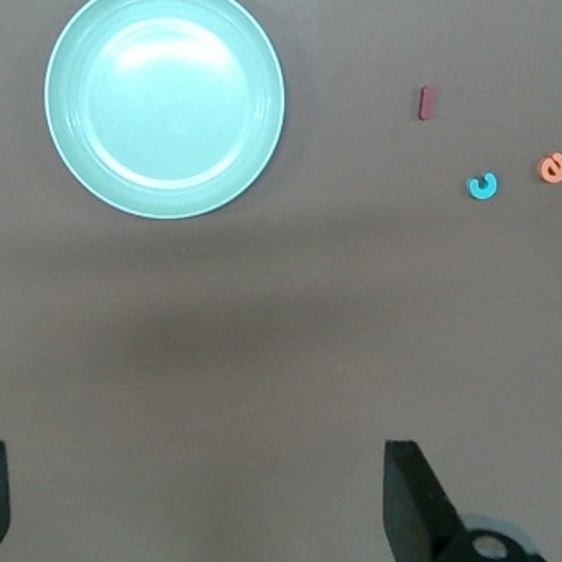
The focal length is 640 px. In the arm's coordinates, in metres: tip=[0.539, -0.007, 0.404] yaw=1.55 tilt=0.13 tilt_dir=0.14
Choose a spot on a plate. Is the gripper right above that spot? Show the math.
Plate: pixel (161, 84)
Spot straight below the gripper: (217, 188)
Offset right in the picture ~ -0.046 m
Offset up in the picture ~ 0.089 m
Picture right, in the arm's axes = (cos(yaw), sin(yaw)) = (cos(1.55), sin(1.55)) = (0.021, 1.000)
Picture up, in the arm's axes = (-sin(yaw), cos(yaw)) = (-1.000, 0.021)
Move = offset right * picture right + offset up * picture up = -0.046 * (0.021, 1.000) + 0.089 * (-1.000, 0.021) = (-0.090, -0.044) m
Goal = tip + move = (0.539, -0.007) + (-0.090, -0.044) = (0.449, -0.051) m
Distance to move = sqrt((-0.090)**2 + (-0.044)**2) = 0.100 m
Lined up (within 0.02 m)? 0.100 >= 0.02, so no
